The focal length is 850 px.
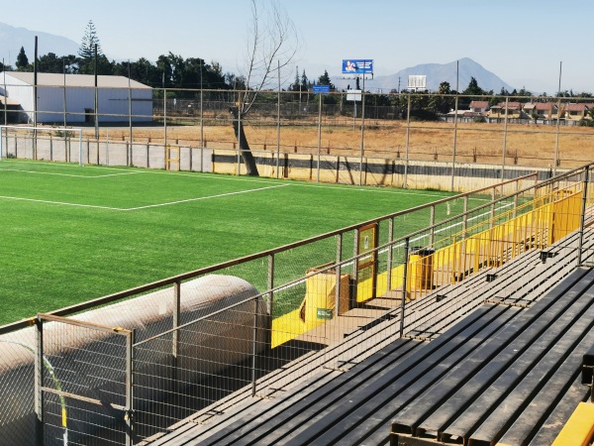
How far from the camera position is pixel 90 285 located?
1702 centimetres

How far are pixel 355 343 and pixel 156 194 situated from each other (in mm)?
22528

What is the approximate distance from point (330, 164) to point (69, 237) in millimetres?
17742

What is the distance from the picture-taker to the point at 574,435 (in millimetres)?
3920

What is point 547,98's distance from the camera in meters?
34.5

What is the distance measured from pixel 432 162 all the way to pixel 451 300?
80.1 ft

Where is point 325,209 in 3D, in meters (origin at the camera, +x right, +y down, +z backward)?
(0.97, -0.46, -29.36)

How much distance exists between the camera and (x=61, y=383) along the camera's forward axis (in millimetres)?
8688

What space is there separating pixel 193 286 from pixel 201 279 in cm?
28

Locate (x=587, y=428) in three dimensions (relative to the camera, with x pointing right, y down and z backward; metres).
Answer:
(1.35, 0.96, -3.99)

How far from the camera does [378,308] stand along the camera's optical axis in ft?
43.5

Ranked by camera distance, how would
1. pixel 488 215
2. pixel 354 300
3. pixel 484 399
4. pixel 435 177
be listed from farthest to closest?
pixel 435 177, pixel 488 215, pixel 354 300, pixel 484 399

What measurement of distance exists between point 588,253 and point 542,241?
2.44m

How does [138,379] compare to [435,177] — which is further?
[435,177]

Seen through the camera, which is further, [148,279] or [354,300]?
[148,279]

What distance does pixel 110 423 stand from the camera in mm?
9047

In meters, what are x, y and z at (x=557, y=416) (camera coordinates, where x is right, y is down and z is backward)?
(1.80, 1.33, -5.89)

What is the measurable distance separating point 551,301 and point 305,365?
9.88ft

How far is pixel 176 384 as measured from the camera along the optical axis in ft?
33.6

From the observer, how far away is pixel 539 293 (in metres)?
11.1

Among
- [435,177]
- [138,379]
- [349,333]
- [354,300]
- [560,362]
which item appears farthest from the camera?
[435,177]

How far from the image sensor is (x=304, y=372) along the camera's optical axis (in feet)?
33.0

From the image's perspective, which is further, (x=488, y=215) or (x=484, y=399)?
(x=488, y=215)
